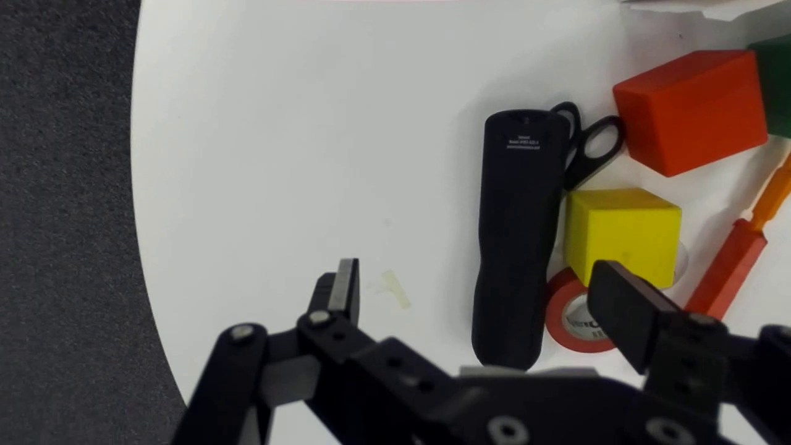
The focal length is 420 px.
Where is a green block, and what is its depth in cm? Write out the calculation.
Position in the image: (772, 81)
Edges: (769, 39), (769, 133)
Size in the image = 133 - 39 = 94 px
True size: about 5.0 cm
Depth = focal length * true size / size in the image = 420 * 5.0 / 94 = 22.3 cm
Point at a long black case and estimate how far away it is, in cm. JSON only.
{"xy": [519, 229], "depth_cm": 27.4}
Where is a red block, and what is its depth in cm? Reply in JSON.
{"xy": [698, 114], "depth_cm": 21.7}
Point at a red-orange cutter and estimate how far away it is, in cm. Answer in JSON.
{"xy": [723, 272], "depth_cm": 28.1}
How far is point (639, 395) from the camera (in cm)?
7.8
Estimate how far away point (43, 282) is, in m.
1.34
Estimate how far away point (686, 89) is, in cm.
21.4
